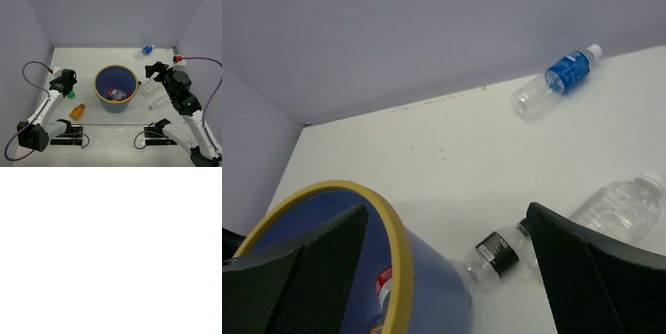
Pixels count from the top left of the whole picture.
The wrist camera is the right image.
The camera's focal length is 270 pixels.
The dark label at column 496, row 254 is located 12.0 inches from the end effector's fingertips.
